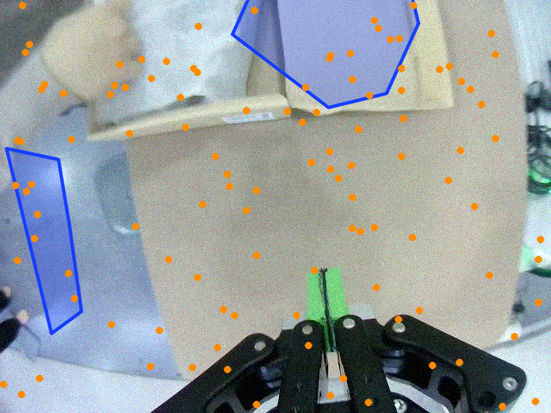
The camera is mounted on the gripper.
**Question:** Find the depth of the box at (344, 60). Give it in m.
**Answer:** 0.281m

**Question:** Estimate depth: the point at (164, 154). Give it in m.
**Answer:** 0.399m

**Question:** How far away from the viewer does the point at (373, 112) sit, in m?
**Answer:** 0.376m

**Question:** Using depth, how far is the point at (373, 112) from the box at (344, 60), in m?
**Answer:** 0.113m

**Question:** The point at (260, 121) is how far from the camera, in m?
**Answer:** 0.384m

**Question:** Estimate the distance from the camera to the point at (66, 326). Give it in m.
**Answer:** 1.598m

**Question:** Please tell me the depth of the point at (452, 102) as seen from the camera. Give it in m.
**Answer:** 0.330m

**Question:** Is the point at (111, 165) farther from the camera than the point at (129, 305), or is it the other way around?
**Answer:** The point at (129, 305)

